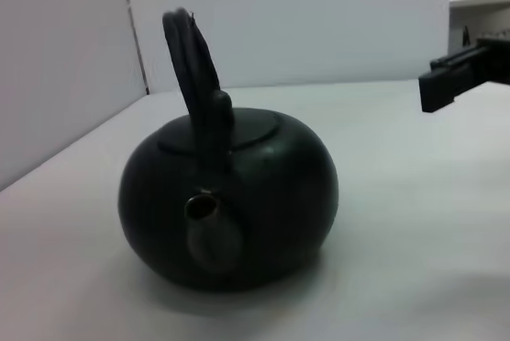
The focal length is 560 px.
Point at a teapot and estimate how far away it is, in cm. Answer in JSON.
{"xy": [230, 193], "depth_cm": 28.6}
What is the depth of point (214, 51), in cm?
73.0
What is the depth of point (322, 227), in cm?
32.7
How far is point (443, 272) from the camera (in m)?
0.33
